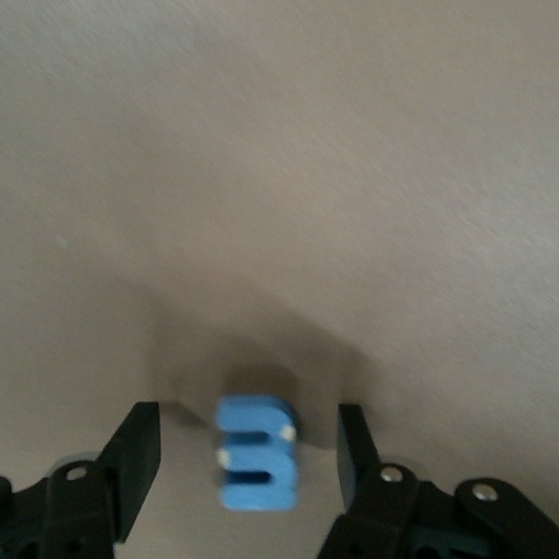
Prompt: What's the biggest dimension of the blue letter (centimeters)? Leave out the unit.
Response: 3.3

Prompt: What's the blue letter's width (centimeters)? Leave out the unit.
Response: 2.3

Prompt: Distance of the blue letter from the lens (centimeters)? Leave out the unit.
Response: 14.1

